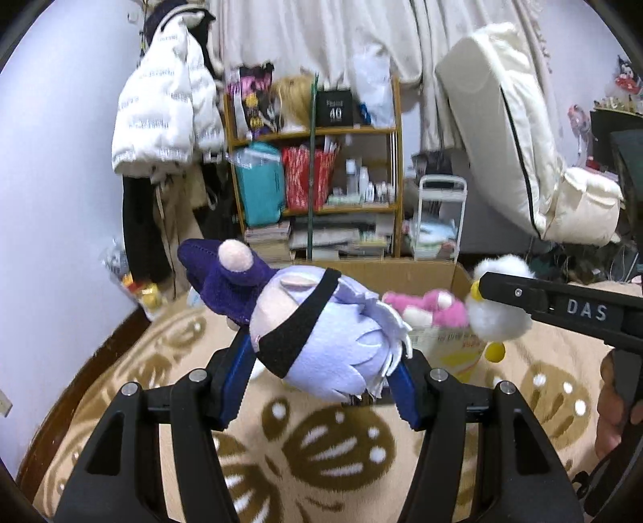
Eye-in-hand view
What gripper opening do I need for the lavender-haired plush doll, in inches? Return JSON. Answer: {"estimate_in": 1.7}
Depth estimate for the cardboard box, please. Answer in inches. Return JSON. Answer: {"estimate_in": 8.8}
